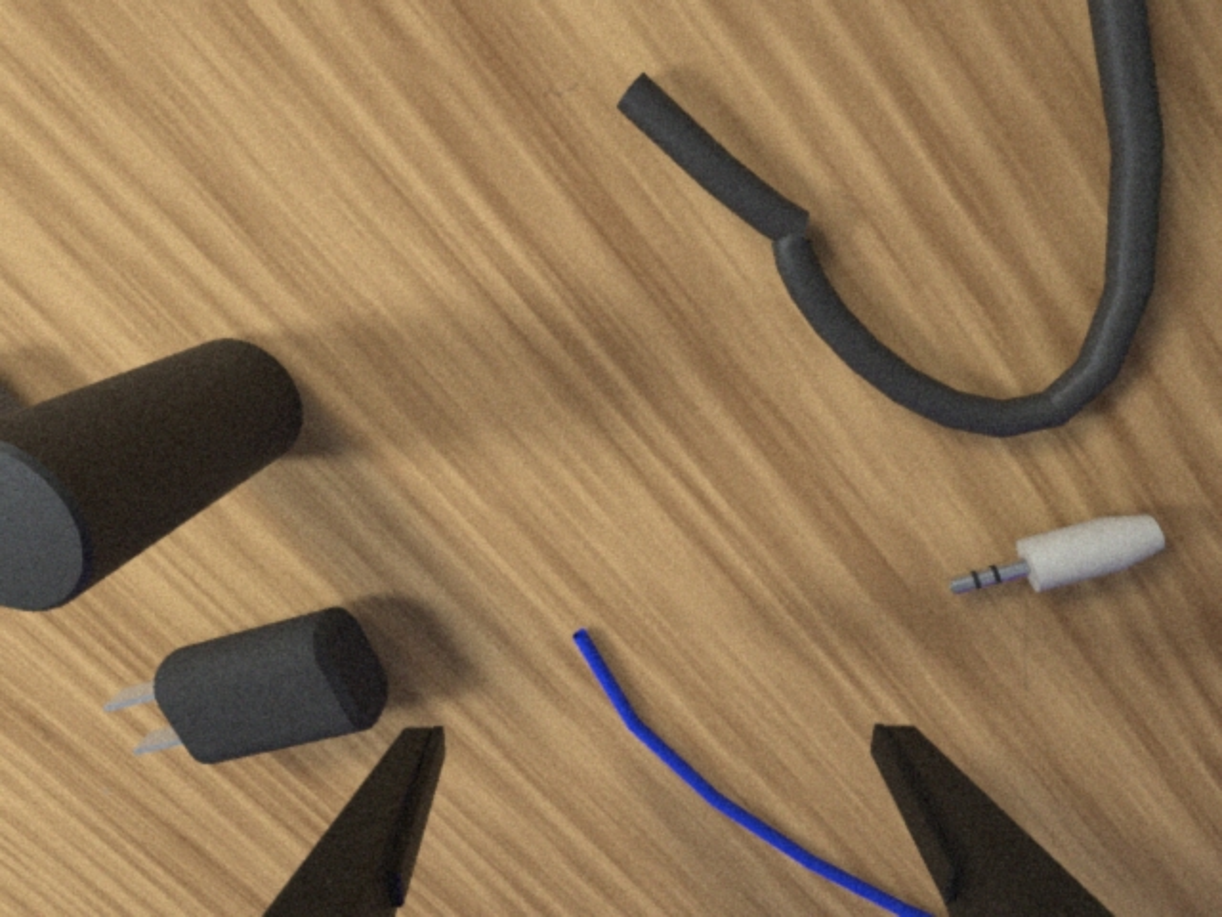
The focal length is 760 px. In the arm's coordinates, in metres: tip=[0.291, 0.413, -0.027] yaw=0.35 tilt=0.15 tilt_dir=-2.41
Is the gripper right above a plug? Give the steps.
Plug: pixel (1072, 554)
Spot straight below the gripper: (669, 622)
Gap right in the picture ≈ 0.070 m
Gap up in the picture ≈ 0.026 m
Picture right, in the arm's axes = (cos(yaw), sin(yaw)) = (cos(0.35), sin(0.35)) = (0.939, 0.343)
Picture up, in the arm's axes = (-sin(yaw), cos(yaw)) = (-0.343, 0.939)
Move = gap right × picture right + gap up × picture up = 0.070 × (0.939, 0.343) + 0.026 × (-0.343, 0.939) = (0.057, 0.048) m
Goal = tip + move = (0.291, 0.413) + (0.057, 0.048) = (0.348, 0.461) m
Distance to move = √(0.057² + 0.048²) = 0.075 m
Lined up (within 0.02 m)? 0.075 ≥ 0.02, so no
